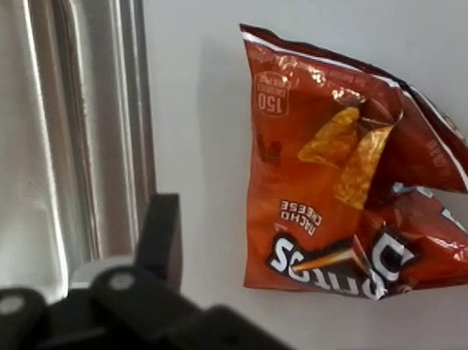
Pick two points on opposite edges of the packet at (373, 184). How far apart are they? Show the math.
Physical size ~ 10.7 cm
Edge pixels: (371, 65), (375, 300)
Size in the image = sqrt((375 - 371)**2 + (300 - 65)**2) = 235 px
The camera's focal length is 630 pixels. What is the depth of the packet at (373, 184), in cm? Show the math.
Depth = focal length * physical size / size in the image = 630 * 10.7 / 235 = 28.7 cm
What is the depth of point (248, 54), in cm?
29.5
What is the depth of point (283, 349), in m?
0.090
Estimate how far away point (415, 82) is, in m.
0.342
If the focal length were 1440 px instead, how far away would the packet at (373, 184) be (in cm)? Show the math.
Depth = focal length * physical size / size in the image = 1440 * 10.7 / 235 = 65.6 cm
